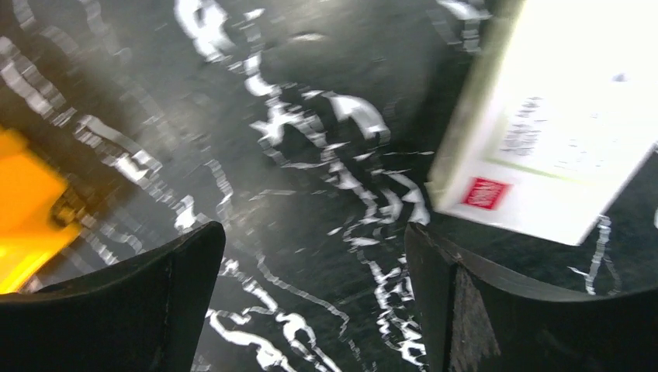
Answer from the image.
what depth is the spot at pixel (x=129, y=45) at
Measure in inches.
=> Somewhere near 5.8 in.
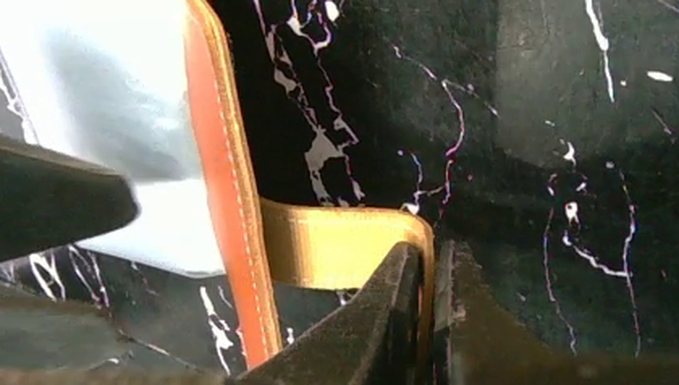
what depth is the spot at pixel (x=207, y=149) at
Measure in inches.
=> Somewhere near 7.8 in.
